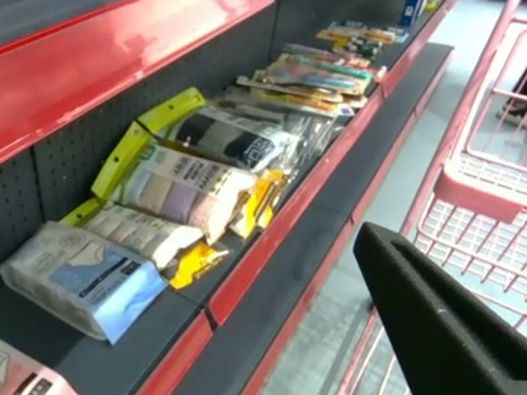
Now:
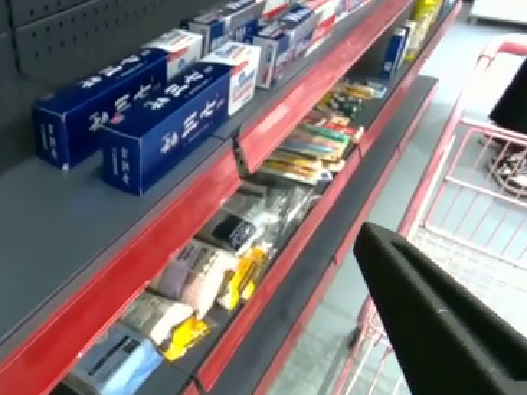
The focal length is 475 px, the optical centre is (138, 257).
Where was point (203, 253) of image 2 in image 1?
[214, 170]
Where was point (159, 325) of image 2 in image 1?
[163, 246]
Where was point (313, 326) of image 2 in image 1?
[328, 289]
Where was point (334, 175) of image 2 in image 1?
[356, 111]
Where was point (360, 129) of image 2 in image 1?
[383, 68]
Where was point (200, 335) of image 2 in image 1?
[211, 263]
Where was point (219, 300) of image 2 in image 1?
[232, 226]
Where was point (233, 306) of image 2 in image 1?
[248, 234]
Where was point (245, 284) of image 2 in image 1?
[262, 209]
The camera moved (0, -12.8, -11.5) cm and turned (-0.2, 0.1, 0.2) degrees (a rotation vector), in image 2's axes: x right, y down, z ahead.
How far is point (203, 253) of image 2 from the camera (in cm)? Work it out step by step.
In image 1: (214, 170)
Lens distortion: small
With the camera's turn undone = (214, 170) rotated by (0.2, -0.1, -0.2) degrees = (213, 168)
Parallax in y = 168 − 253 = -85 px
Pixels from centre = 168 − 257 = -89 px
Depth = (focal length × move down − pixels from centre × move ahead) / parallax = (475 × (-12.8) − (-89) × (-11.5)) / (-85) = (-6080 − 1023.5) / (-85) = -7103.5 / (-85) = 83.6 cm
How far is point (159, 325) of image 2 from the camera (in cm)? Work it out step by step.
In image 1: (163, 246)
Lens distortion: small
With the camera's turn undone = (163, 246) rotated by (0.2, -0.1, -0.2) degrees = (162, 244)
Parallax in y = 244 − 325 = -81 px
Pixels from centre = 244 − 257 = -13 px
Depth = (focal length × move down − pixels from centre × move ahead) / parallax = (475 × (-12.8) − (-13) × (-11.5)) / (-81) = (-6080 − 149.5) / (-81) = -6229.5 / (-81) = 76.9 cm
